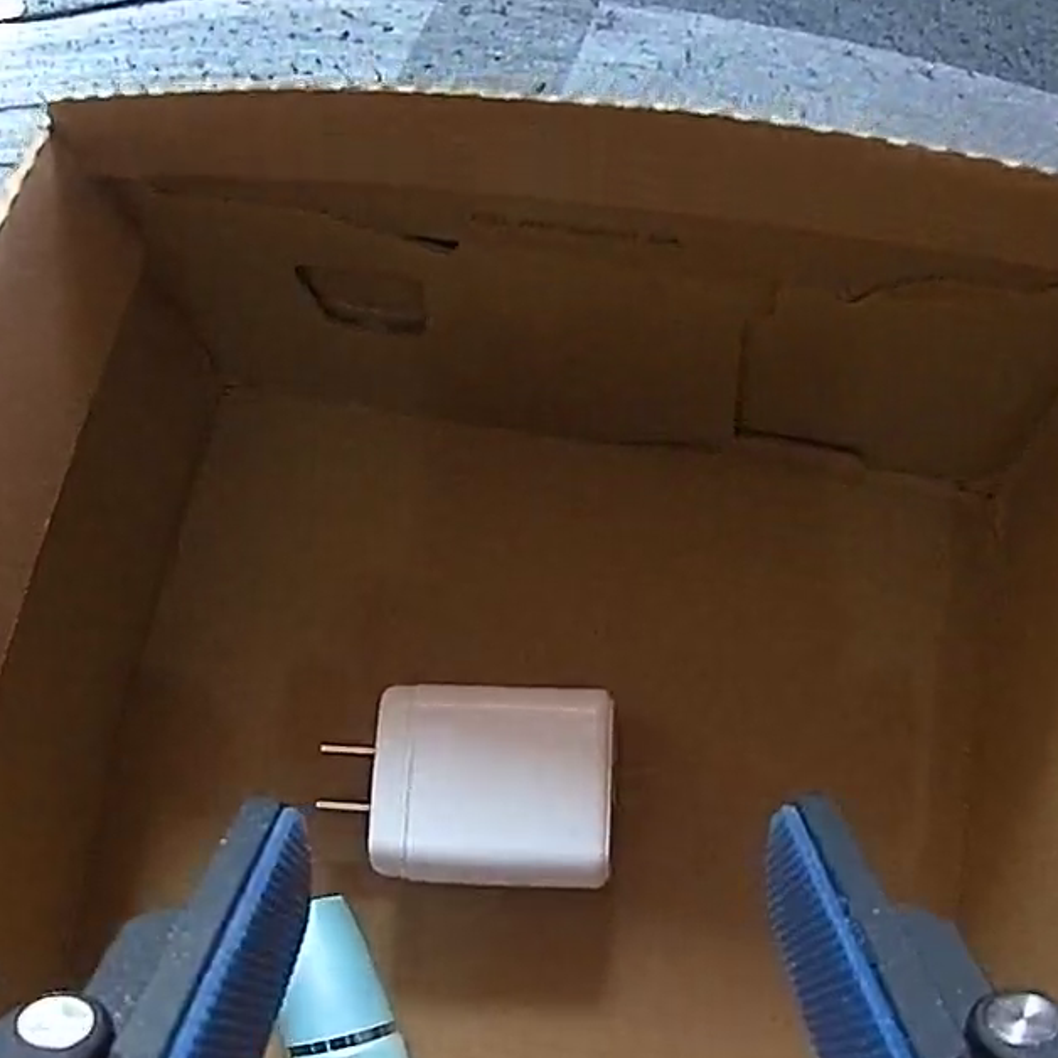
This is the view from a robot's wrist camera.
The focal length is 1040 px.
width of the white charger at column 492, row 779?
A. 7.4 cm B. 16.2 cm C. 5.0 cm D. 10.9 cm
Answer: C
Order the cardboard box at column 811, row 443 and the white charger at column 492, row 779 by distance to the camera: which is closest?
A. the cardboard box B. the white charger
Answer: B
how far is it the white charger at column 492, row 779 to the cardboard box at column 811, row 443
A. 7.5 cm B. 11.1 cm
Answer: B
